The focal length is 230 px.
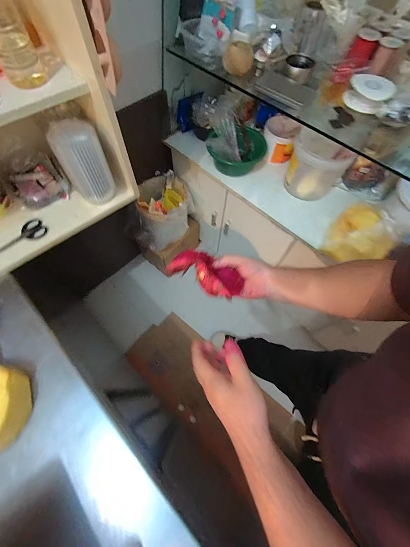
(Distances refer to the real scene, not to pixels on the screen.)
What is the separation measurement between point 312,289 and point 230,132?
32.10 inches

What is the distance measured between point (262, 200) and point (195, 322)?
34.52 inches

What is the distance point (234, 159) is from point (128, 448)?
919 mm

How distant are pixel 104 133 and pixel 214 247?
100.8 cm

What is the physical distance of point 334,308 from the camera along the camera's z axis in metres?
0.39

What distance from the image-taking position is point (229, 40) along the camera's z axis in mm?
699

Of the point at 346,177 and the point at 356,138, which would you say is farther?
the point at 346,177

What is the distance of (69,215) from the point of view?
2.079 feet

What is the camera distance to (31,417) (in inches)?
17.25

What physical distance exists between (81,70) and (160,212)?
0.64 m

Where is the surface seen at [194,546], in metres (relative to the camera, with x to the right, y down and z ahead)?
(-0.018, 0.445, 0.371)

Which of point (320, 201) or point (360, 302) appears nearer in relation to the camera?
point (360, 302)

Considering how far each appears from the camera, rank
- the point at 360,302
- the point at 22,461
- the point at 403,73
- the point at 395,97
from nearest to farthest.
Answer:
the point at 360,302 < the point at 22,461 < the point at 395,97 < the point at 403,73

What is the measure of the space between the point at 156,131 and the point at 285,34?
577mm

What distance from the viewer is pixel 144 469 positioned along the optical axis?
1.372 feet

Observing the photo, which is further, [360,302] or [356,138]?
[356,138]

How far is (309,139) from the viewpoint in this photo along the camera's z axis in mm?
759

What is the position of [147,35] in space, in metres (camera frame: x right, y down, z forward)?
(-0.250, -1.043, 0.995)

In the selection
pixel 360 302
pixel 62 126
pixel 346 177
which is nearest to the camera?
pixel 360 302

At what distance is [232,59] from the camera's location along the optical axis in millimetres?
685

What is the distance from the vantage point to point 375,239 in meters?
0.69

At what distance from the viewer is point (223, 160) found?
87.0 centimetres

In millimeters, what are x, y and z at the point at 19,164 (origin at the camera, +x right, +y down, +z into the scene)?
(-525, -309, 644)
